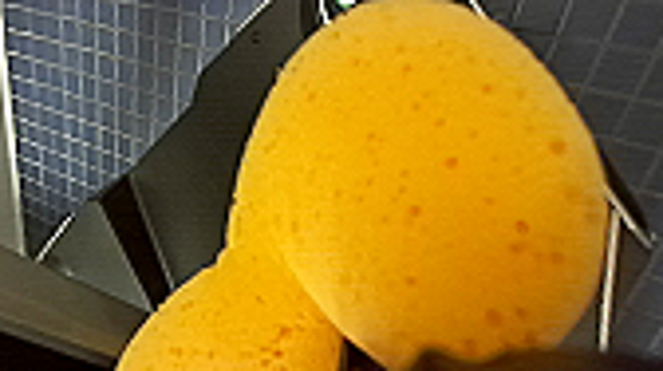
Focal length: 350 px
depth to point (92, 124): 30 inches
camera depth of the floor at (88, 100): 30 inches
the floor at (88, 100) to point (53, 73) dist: 5 inches
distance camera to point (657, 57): 15 inches
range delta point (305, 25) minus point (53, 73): -21 inches
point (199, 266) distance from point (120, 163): 20 inches
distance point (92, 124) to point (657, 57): 38 inches
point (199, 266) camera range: 15 inches
